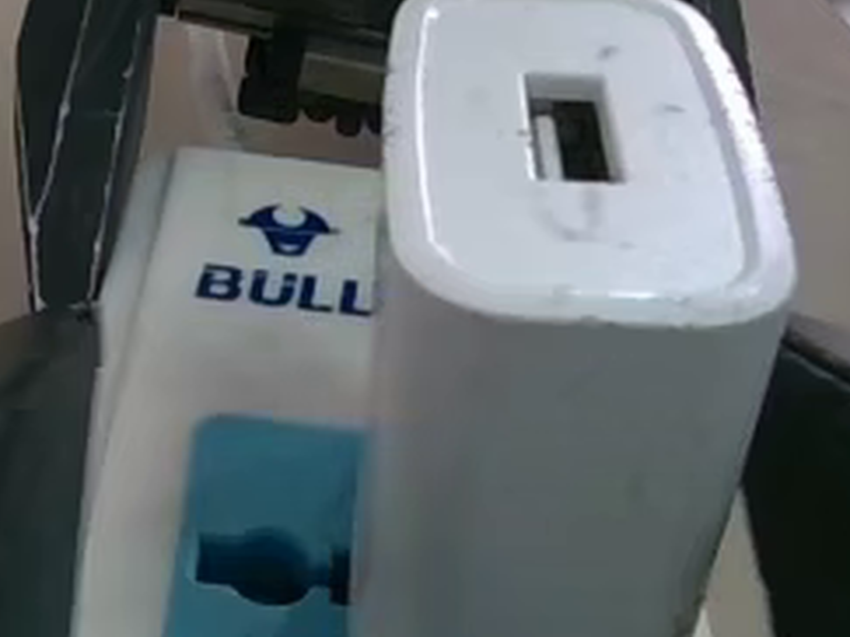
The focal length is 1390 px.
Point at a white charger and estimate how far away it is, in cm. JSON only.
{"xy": [571, 421], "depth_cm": 7.9}
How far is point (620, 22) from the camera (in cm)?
10.2
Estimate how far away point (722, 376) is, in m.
0.077
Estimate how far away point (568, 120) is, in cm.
9.4
